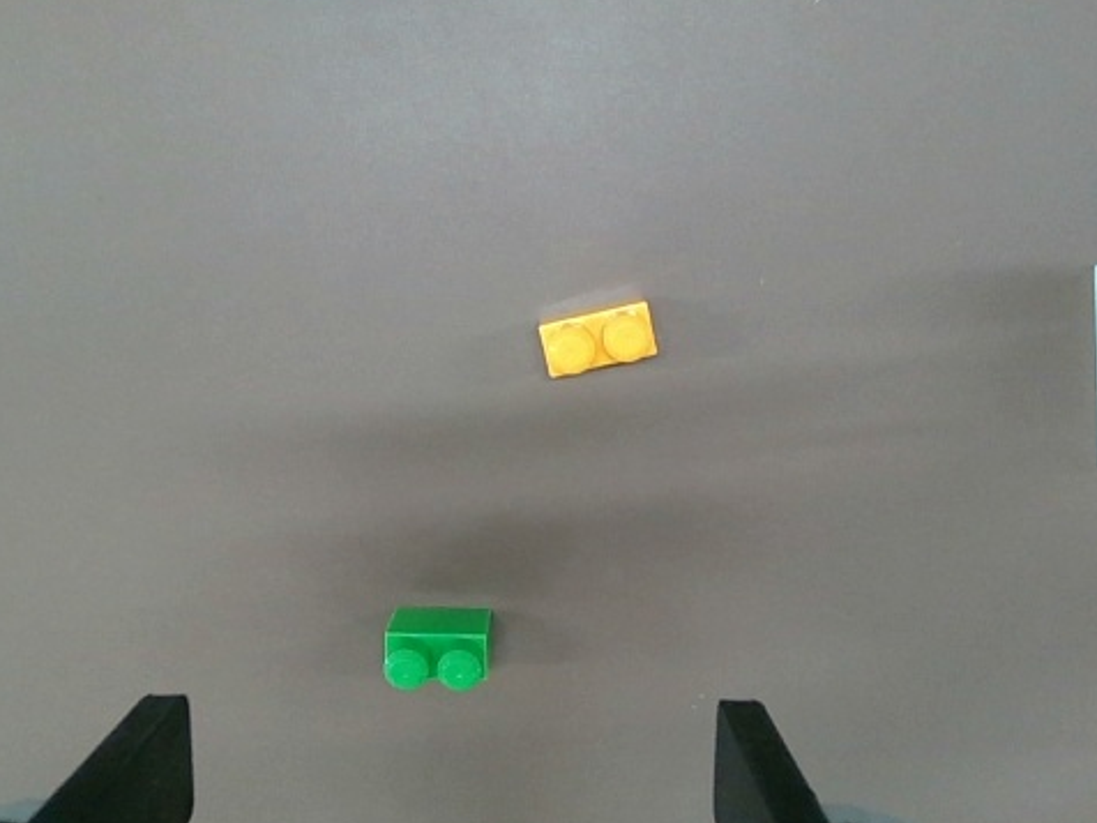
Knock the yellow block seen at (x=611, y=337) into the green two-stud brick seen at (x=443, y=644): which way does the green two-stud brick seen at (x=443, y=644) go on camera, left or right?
left
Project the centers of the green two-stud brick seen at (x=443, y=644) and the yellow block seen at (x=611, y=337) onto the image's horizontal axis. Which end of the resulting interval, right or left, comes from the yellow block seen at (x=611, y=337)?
right
